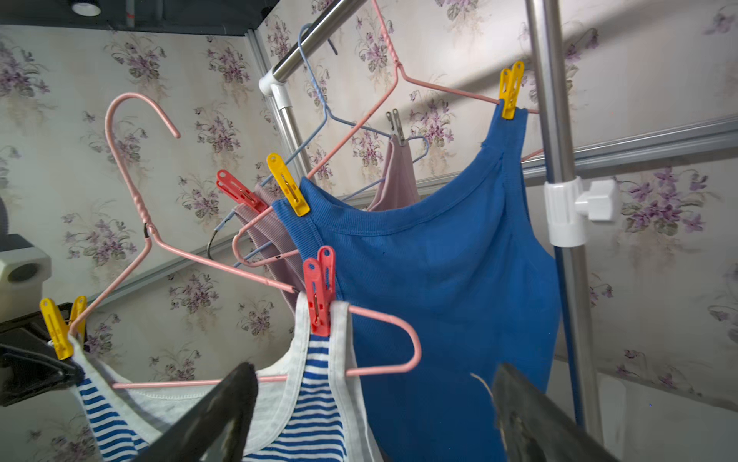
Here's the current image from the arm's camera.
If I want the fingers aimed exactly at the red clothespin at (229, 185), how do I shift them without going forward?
15 centimeters to the left, 1 centimeter up.
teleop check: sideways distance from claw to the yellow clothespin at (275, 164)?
9 centimeters to the left.
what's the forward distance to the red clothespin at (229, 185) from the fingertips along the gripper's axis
Roughly 20 centimeters.
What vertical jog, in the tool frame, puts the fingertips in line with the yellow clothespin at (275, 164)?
Move the gripper 3 centimeters up.
